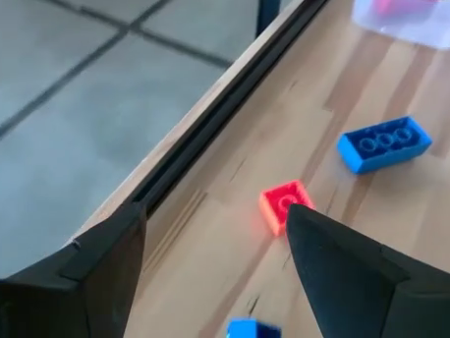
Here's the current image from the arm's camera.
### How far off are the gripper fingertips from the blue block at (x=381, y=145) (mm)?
roughly 214mm

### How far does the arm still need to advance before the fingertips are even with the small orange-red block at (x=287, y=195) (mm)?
129mm in the pointing direction.

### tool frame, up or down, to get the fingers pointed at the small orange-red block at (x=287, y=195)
For pointing at the small orange-red block at (x=287, y=195), the required vertical shift in the gripper's frame is down.

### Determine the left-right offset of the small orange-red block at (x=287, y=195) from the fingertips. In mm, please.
Roughly 63mm to the right for the small orange-red block at (x=287, y=195).

